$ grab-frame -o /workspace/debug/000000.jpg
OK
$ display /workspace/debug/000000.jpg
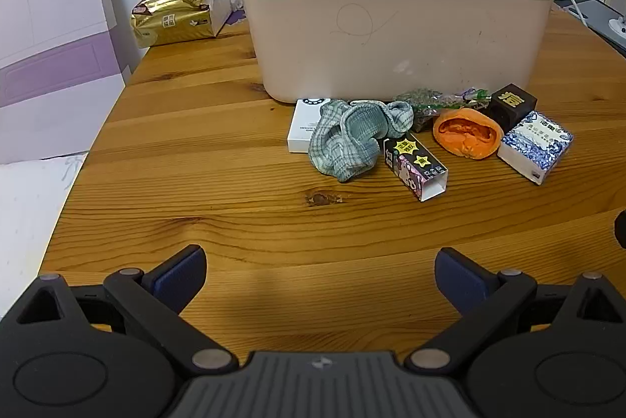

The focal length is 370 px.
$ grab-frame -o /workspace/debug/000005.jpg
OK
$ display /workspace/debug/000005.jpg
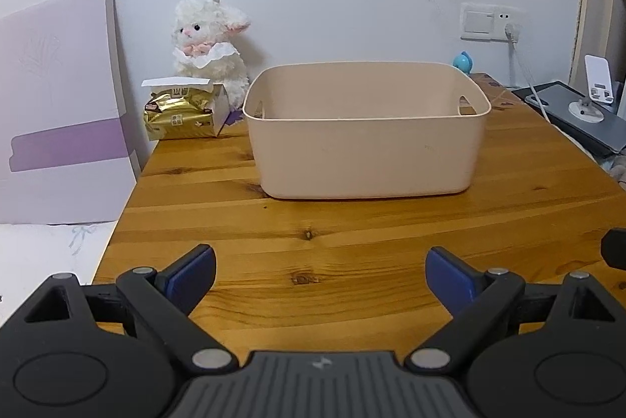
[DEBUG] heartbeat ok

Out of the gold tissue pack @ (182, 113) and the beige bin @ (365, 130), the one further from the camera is the gold tissue pack.
